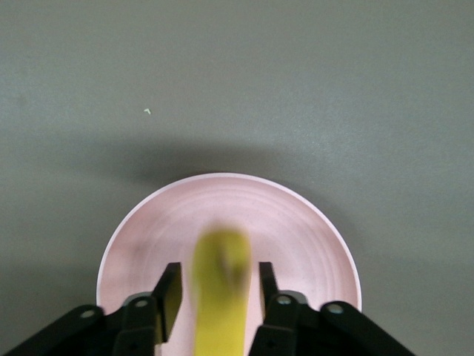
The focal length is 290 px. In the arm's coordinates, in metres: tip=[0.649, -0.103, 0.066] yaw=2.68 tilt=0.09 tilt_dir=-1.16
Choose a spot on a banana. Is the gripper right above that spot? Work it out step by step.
Banana: at (220, 293)
Going straight down, the gripper lands at: (228, 254)
Gap right in the picture ≈ -0.005 m
Gap up in the picture ≈ -0.025 m
Picture right, in the arm's axes = (cos(yaw), sin(yaw)) = (cos(2.68), sin(2.68)) = (-0.895, 0.445)
Picture up, in the arm's axes = (-sin(yaw), cos(yaw)) = (-0.445, -0.895)
Move = gap right * picture right + gap up * picture up = -0.005 * (-0.895, 0.445) + (-0.025) * (-0.445, -0.895) = (0.016, 0.020) m
New position = tip + move = (0.649, -0.103) + (0.016, 0.020) = (0.665, -0.083) m
Distance to move = sqrt(0.016^2 + 0.020^2) = 0.026 m
Lined up (within 0.02 m)? 0.026 >= 0.02, so no
